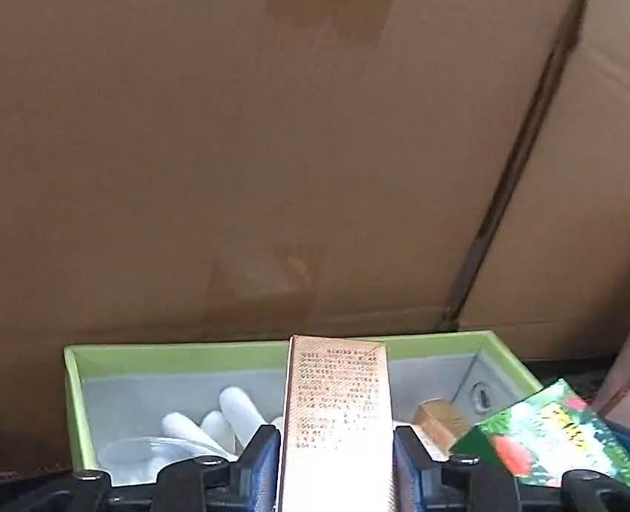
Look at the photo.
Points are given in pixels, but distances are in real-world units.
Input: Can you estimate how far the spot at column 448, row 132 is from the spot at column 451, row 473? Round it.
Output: It's about 24 cm.
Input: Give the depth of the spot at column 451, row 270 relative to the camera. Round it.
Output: 38 cm, roughly.
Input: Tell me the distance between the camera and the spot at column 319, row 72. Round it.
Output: The depth is 25 cm.
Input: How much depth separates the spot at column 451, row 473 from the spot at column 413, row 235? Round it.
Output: Roughly 24 cm farther from the camera.
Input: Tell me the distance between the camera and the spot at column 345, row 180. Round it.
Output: Its depth is about 29 cm.
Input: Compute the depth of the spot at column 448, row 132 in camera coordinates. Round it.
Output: I'd say 31 cm.
